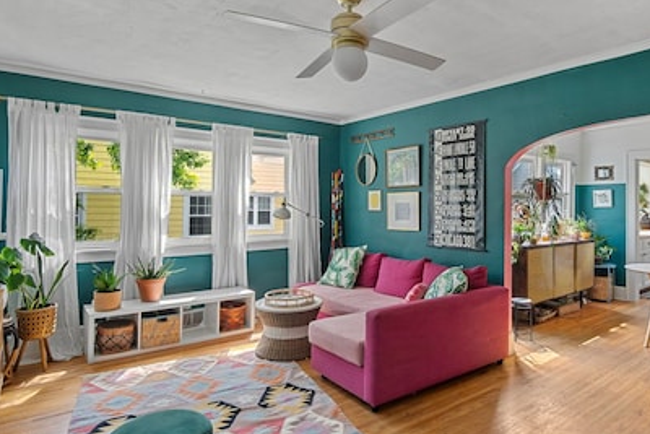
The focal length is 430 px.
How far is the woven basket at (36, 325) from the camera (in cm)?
350.4
